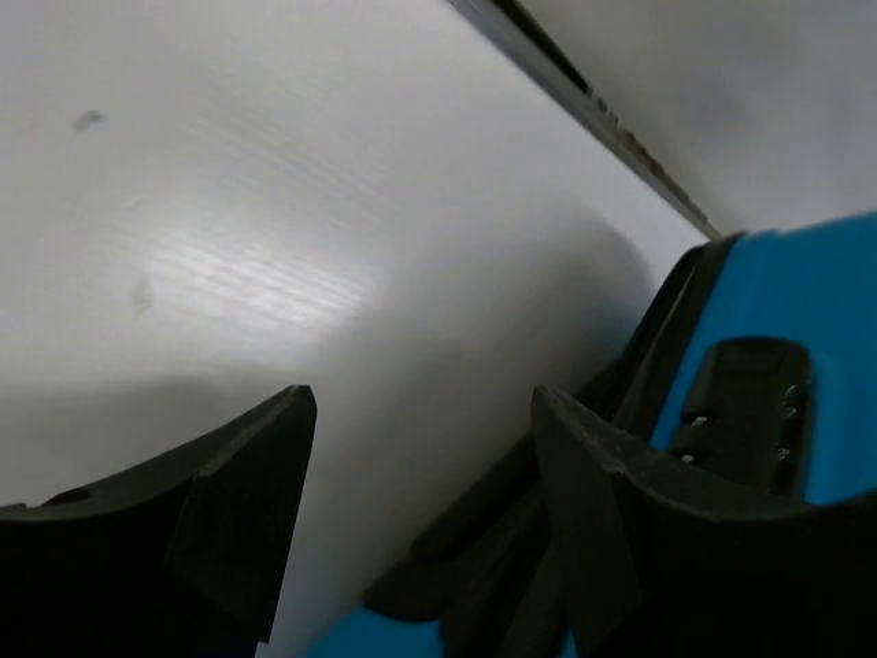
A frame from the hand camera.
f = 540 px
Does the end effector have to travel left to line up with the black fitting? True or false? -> false
